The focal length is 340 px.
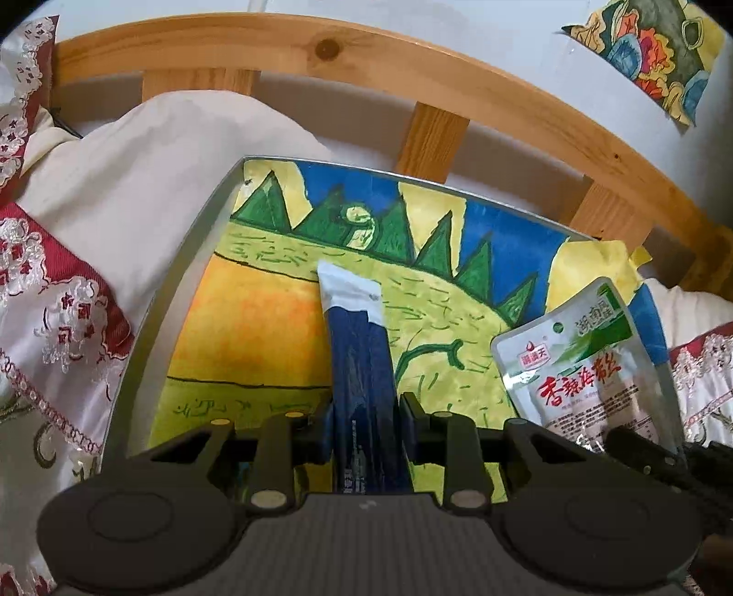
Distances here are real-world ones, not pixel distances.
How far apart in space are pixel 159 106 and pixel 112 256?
126 mm

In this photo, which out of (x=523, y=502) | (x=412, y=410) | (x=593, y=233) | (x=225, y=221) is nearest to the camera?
(x=523, y=502)

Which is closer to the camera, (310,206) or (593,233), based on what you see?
(310,206)

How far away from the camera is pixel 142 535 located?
0.133ft

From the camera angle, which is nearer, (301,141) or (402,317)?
(402,317)

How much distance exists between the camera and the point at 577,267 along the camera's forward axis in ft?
0.820

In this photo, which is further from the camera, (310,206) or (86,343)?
(310,206)

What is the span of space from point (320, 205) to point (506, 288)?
148 mm

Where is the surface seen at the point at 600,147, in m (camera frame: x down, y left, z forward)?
(-0.160, -0.215, 0.233)

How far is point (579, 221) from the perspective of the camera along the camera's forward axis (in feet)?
0.958

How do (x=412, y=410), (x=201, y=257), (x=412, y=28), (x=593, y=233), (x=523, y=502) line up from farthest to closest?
1. (x=593, y=233)
2. (x=412, y=28)
3. (x=201, y=257)
4. (x=412, y=410)
5. (x=523, y=502)

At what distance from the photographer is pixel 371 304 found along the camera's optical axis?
17.9cm

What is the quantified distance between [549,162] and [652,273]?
23.2 centimetres

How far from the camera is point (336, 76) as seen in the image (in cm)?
21.7

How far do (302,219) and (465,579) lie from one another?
0.736ft

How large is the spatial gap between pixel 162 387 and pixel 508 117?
31.5cm

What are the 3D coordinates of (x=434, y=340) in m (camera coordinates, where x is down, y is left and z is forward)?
(0.013, -0.039, 0.202)

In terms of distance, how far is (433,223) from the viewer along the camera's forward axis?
23.9 centimetres

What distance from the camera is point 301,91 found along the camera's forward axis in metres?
0.232

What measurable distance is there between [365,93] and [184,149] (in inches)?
5.85

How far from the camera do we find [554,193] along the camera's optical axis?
285 millimetres

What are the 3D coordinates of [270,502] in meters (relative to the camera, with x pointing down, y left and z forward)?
(0.036, 0.019, 0.058)

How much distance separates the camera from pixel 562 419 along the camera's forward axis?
172 millimetres
